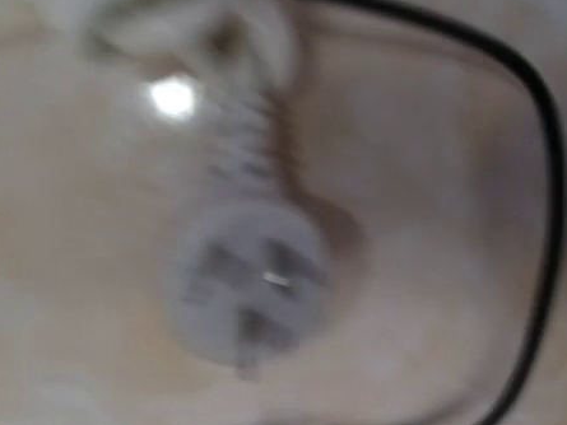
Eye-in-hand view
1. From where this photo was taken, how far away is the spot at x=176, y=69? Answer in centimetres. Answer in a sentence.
The camera sees the spot at x=176, y=69 at a depth of 15.0cm.
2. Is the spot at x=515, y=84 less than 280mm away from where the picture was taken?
yes
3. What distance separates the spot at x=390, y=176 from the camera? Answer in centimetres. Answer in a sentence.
The camera sees the spot at x=390, y=176 at a depth of 14.7cm.
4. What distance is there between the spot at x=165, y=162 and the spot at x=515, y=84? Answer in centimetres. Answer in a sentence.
Measured point to point, the spot at x=165, y=162 and the spot at x=515, y=84 are 8.3cm apart.
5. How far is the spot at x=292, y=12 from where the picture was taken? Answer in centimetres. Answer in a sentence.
The spot at x=292, y=12 has a depth from the camera of 14.6cm.
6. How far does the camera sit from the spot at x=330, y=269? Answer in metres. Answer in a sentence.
The spot at x=330, y=269 is at a depth of 0.150m.
